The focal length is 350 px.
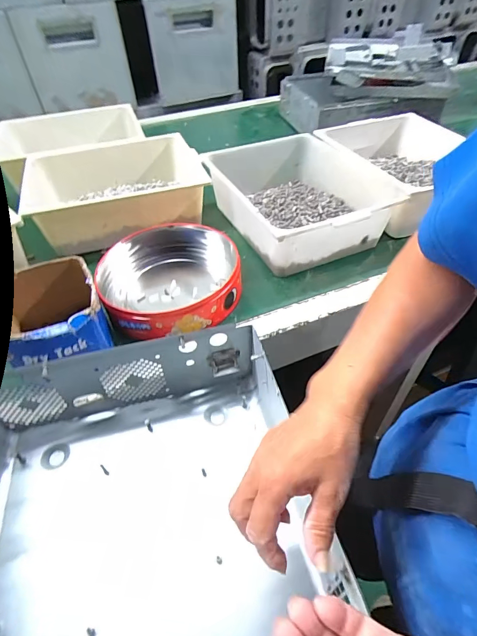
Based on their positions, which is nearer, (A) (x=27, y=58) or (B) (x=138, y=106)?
(A) (x=27, y=58)

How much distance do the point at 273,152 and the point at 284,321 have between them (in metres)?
0.471

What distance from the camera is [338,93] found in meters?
1.006

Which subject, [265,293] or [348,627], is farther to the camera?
[265,293]

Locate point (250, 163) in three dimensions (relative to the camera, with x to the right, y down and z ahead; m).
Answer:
(0.029, -0.368, 0.842)

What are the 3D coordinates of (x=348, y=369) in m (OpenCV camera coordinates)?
(0.084, 0.039, 0.268)

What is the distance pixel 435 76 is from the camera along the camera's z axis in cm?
92.9

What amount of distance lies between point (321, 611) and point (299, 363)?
0.440 meters

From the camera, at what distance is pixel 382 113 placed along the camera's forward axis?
40.30 inches

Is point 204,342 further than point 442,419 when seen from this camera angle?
Yes

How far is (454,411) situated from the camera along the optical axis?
32.0cm

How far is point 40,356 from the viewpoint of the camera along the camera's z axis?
45.4 centimetres

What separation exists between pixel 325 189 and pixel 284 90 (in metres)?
0.561

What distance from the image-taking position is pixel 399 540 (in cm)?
31.2

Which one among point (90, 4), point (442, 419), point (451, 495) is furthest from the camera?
point (90, 4)

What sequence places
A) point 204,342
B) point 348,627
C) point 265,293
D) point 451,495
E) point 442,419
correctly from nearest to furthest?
point 348,627, point 451,495, point 442,419, point 204,342, point 265,293

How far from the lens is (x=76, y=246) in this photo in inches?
28.38

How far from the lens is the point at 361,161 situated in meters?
0.715

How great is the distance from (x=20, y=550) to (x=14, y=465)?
0.300ft

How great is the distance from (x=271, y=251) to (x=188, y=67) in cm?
109.4

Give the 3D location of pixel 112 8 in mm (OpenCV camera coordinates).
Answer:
(-396, -972, 1107)

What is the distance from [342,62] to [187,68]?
0.580m

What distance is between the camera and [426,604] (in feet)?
0.906
